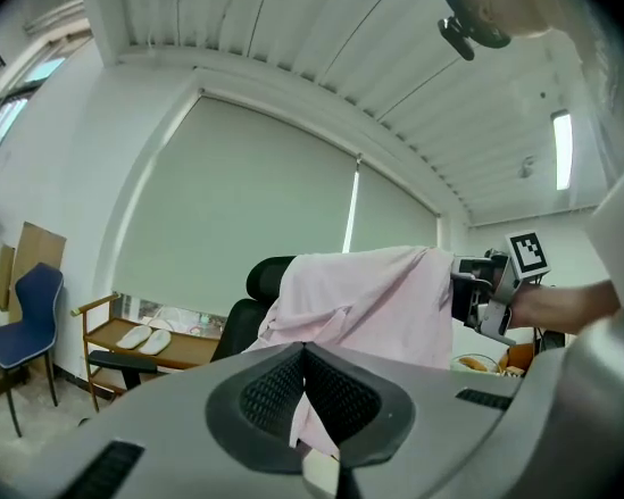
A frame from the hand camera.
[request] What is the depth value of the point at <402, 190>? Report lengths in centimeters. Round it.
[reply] It's roughly 216 centimeters from the lens.
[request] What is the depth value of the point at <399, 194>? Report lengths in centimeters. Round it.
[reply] It's roughly 211 centimeters from the lens.
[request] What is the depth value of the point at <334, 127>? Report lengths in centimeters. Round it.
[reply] It's roughly 158 centimeters from the lens.
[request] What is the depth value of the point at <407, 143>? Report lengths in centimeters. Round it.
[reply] It's roughly 186 centimeters from the lens.
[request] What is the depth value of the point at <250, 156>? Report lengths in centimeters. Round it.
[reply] It's roughly 132 centimeters from the lens.
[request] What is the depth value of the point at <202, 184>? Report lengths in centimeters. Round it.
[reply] It's roughly 113 centimeters from the lens.
